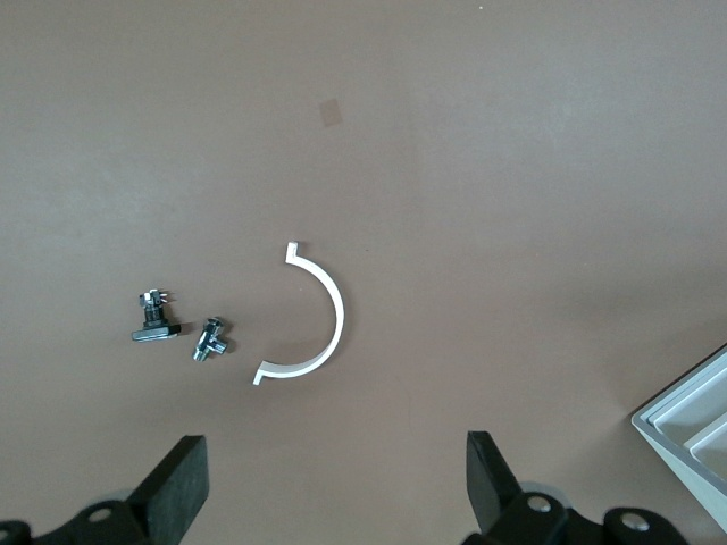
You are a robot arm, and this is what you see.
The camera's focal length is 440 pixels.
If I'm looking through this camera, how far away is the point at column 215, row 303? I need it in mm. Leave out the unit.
581
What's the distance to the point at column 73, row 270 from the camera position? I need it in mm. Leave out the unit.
578
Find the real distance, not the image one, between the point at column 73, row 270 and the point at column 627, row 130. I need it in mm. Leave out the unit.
729
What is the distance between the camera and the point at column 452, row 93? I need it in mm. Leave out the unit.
532
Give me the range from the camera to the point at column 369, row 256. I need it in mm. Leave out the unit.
566
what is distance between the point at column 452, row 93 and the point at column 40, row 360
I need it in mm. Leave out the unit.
651
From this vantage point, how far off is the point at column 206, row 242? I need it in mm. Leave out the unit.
569
